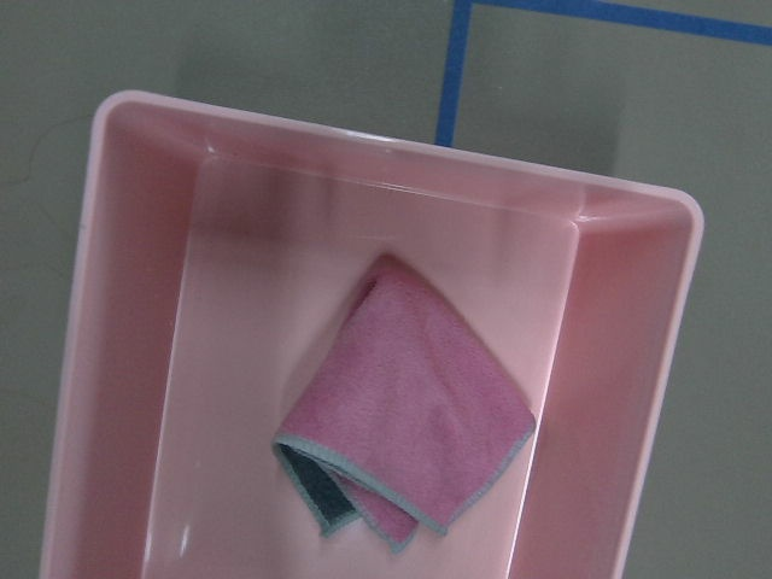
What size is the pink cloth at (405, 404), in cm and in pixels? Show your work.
Real span ≈ 13.8 cm
Edges: (309, 503), (473, 335)
Apparent span = sqrt((473 - 309)^2 + (503 - 335)^2) = 235 px
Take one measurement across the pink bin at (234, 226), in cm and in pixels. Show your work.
Real span ≈ 24.6 cm
Edges: (67, 332), (658, 406)
Apparent span = sqrt((658 - 67)^2 + (406 - 332)^2) = 596 px
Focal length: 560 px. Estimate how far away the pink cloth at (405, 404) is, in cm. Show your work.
Depth = focal length * real span / apparent span = 560 * 13.8 / 235 = 32.9 cm
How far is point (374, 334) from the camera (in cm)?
29.6
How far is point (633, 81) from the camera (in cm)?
31.8
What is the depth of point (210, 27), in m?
0.31
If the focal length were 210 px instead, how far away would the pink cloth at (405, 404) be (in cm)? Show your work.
Depth = focal length * real span / apparent span = 210 * 13.8 / 235 = 12.3 cm
